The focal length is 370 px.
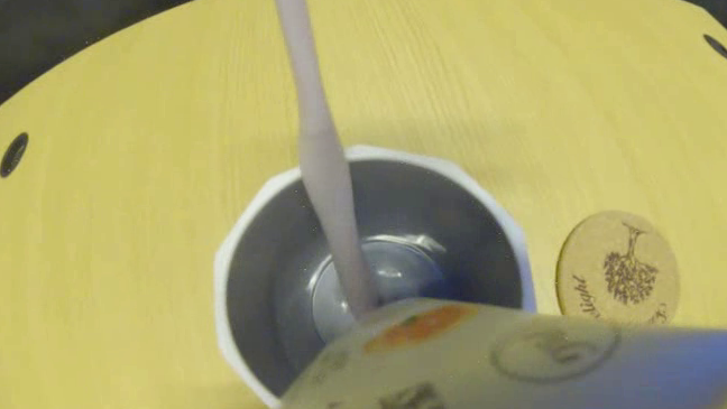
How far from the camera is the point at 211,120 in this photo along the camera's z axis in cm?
21.6

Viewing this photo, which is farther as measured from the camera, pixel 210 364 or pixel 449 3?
pixel 449 3

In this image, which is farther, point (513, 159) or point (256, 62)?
point (256, 62)

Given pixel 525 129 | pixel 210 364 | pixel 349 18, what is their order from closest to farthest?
pixel 210 364 < pixel 525 129 < pixel 349 18

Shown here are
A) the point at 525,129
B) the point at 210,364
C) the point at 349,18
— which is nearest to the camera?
the point at 210,364

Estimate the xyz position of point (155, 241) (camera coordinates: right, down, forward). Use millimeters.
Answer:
(-126, 22, 188)

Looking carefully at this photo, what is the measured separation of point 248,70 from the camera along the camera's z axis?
9.10 inches

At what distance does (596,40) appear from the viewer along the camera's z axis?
0.232 m

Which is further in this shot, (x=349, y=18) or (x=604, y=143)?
(x=349, y=18)

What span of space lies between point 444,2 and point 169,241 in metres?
0.288

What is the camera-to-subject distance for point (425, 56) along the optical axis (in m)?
0.223

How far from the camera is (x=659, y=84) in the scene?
0.212 meters

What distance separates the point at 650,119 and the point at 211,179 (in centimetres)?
31.1

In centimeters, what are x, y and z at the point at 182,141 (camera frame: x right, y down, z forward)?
(-12.0, -5.0, 21.2)

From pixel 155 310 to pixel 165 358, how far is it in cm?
3.2

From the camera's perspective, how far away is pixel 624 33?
0.238 meters

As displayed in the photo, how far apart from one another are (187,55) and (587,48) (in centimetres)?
33.1

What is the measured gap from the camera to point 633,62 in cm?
22.2

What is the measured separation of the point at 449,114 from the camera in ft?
0.670

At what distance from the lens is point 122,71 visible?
259 millimetres

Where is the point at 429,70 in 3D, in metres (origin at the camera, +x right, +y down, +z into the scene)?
(0.042, -0.102, 0.218)

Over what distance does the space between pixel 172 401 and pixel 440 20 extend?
0.347 meters

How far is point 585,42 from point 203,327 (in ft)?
1.200
